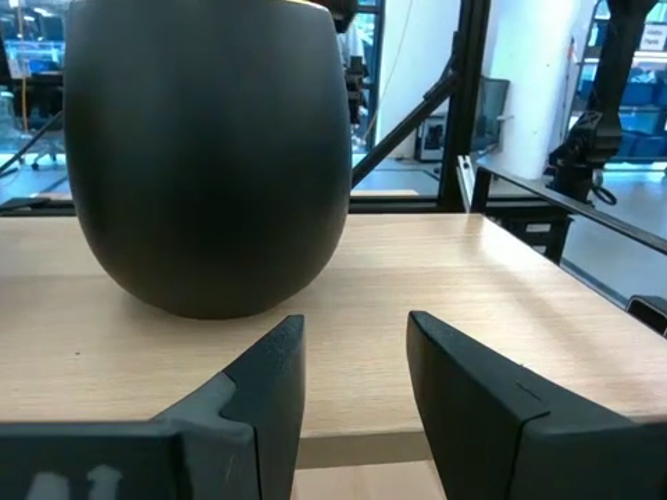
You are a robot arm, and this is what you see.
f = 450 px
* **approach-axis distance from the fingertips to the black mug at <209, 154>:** 4.2 centimetres
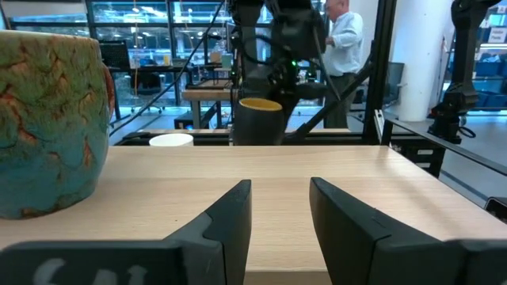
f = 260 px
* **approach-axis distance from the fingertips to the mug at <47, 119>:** 5.0 centimetres
